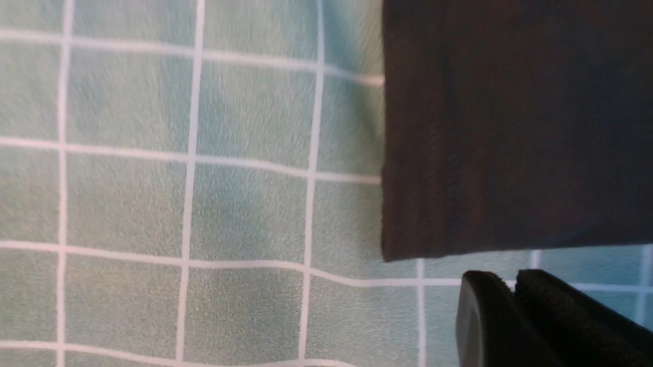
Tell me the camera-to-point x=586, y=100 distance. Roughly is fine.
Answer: 172 mm, roughly.
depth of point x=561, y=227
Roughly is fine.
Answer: It's 176 mm away.
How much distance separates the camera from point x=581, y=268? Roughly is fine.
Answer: About 181 mm from the camera.
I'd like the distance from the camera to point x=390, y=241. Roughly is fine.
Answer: Roughly 178 mm from the viewpoint.
